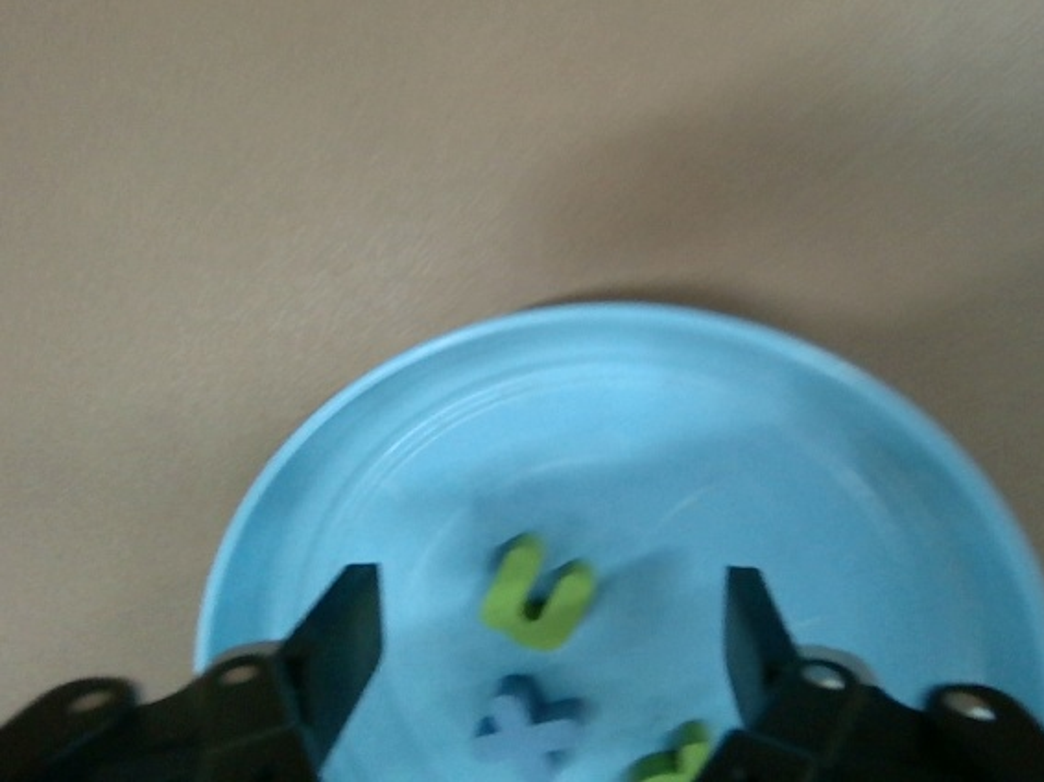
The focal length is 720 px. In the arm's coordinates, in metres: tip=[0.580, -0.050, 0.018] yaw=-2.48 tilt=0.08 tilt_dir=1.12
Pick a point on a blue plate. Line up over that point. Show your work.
Blue plate: at (674, 445)
Going straight down, the gripper lands at: (556, 596)
Error right in the picture ≈ 0.028 m
Error up in the picture ≈ 0.036 m
Picture right, in the arm's axes = (cos(yaw), sin(yaw)) = (cos(-2.48), sin(-2.48)) = (-0.789, -0.614)
Picture up, in the arm's axes = (-sin(yaw), cos(yaw)) = (0.614, -0.789)
Move = error right · picture right + error up · picture up = 0.028 · (-0.789, -0.614) + 0.036 · (0.614, -0.789) = (0.000, -0.046) m
Target = tip + move = (0.580, -0.050) + (0.000, -0.046) = (0.580, -0.096) m
Distance to move = √(0.000² + (-0.046)²) = 0.046 m
Lined up already (within 0.02 m)? 0.046 ≥ 0.02, so no
